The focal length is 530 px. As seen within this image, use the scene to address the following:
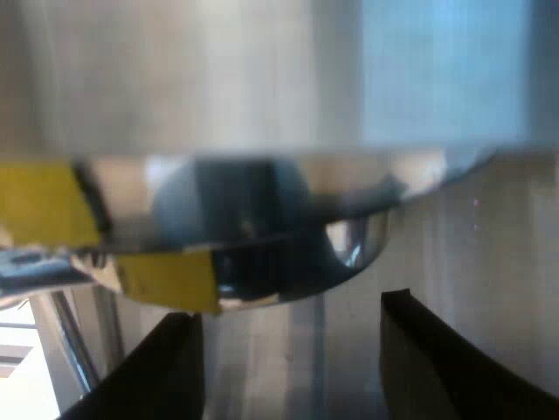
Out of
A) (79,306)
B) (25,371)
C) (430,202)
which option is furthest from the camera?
(25,371)

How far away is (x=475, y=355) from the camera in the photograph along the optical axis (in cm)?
8.9

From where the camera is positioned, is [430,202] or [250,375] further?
[250,375]

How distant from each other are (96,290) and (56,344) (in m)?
0.032

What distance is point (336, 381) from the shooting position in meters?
0.190

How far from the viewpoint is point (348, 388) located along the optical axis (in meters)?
0.191

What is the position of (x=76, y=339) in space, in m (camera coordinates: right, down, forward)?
(-0.073, 0.041, 0.186)

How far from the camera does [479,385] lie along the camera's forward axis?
0.263ft

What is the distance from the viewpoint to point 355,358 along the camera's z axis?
18.5cm

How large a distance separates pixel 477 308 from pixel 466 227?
30 millimetres

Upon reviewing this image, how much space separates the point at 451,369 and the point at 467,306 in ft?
0.308

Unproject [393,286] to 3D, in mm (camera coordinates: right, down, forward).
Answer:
(34, 21, 170)

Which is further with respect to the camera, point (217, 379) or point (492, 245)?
point (217, 379)

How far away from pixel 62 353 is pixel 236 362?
6.6 cm

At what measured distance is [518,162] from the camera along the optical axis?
156mm

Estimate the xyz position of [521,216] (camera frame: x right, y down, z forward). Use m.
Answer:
(0.070, -0.001, 0.161)

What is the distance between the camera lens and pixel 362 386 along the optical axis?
19.1cm

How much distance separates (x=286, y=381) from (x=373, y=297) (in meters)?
0.048

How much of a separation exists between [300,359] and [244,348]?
0.067ft

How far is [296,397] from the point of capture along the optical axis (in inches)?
7.70

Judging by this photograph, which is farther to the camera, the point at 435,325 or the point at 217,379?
the point at 217,379

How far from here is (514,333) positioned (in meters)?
0.177

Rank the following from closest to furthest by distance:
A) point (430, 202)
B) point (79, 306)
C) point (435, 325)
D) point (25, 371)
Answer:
1. point (435, 325)
2. point (430, 202)
3. point (79, 306)
4. point (25, 371)
